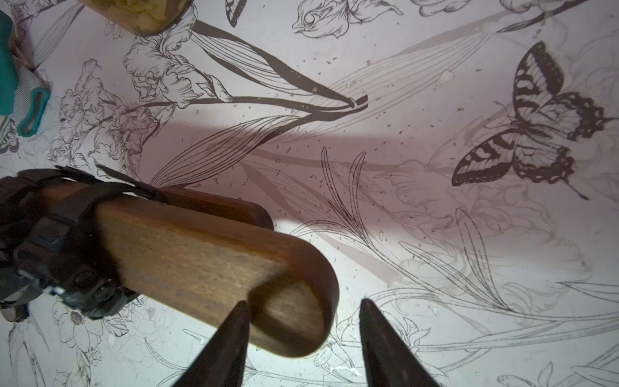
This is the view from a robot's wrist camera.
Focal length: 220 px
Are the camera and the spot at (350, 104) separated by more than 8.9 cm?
yes

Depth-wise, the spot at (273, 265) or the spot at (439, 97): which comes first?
the spot at (273, 265)

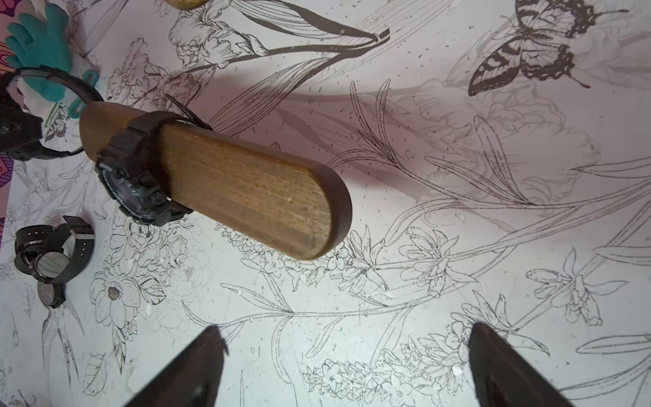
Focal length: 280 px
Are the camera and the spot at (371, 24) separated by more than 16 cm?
yes

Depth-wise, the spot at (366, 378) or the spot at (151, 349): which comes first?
the spot at (366, 378)

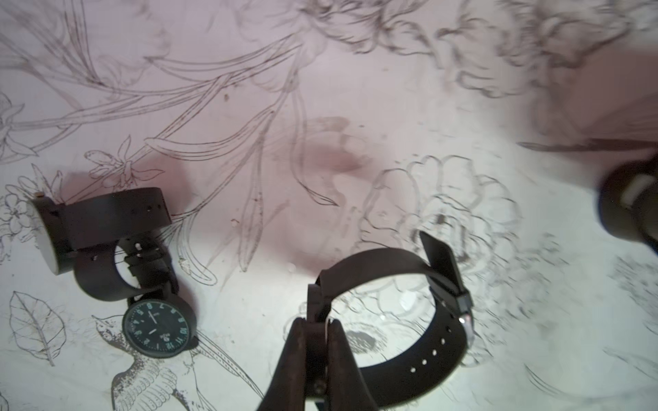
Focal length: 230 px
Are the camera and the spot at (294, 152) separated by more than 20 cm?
no

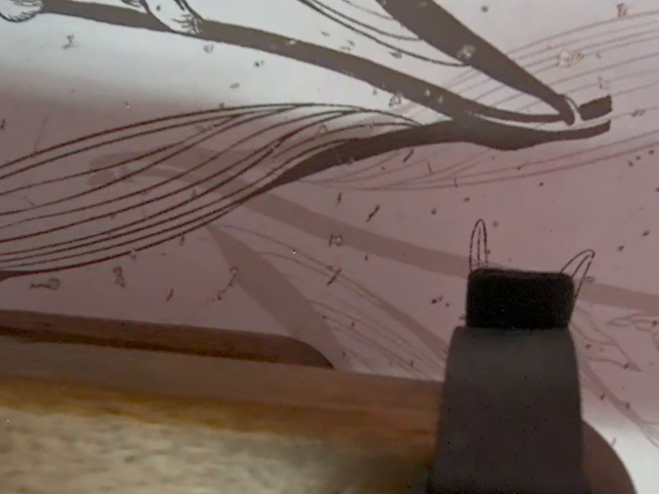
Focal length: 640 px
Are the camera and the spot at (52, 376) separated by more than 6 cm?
yes

